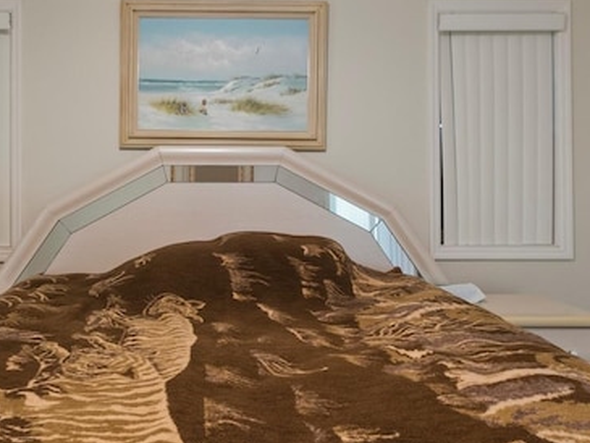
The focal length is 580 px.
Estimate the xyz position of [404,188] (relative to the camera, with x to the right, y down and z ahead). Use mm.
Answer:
(541, -172, 2999)

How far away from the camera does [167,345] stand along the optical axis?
5.12 ft

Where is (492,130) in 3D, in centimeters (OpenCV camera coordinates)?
(98, -46, 302)

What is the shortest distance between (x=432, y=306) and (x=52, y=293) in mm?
1357

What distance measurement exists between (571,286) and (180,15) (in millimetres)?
2383

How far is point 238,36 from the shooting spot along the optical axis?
282cm

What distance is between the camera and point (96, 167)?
110 inches

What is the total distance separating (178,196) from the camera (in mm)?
2655

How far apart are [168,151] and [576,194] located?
2044 mm

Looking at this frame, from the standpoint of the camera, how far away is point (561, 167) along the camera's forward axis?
10.1 feet

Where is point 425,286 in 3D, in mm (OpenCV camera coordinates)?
(481, 240, 2281)

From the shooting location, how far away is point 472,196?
305 centimetres

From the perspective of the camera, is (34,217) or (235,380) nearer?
(235,380)

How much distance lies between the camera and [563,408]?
3.68 feet

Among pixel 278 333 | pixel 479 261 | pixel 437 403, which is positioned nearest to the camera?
pixel 437 403

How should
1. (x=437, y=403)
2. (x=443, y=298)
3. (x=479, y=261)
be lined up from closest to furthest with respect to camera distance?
1. (x=437, y=403)
2. (x=443, y=298)
3. (x=479, y=261)

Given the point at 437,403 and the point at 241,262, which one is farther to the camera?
the point at 241,262

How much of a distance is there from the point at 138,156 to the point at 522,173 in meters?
1.93

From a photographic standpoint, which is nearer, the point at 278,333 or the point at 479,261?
the point at 278,333

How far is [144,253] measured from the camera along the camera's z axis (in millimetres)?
2602

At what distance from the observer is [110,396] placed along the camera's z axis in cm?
115

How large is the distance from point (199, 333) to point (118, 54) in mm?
1673

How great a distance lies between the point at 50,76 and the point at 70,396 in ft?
6.75
